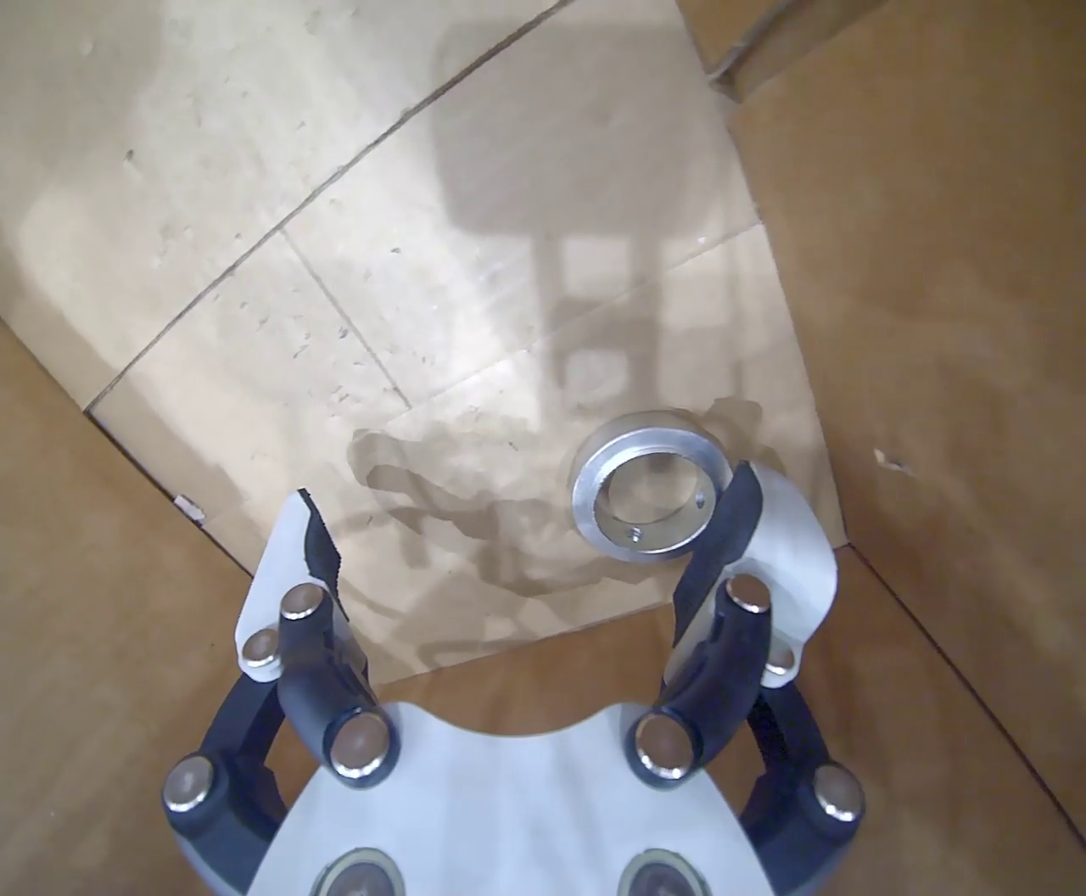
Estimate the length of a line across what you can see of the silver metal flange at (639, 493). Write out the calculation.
True span ≈ 5.2 cm
Opposite edges: (609, 554), (678, 415)
Span in pixels = √((678 - 609)² + (554 - 415)²) = 155 px
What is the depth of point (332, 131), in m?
0.100
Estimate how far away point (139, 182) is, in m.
0.106
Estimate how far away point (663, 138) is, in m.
0.097
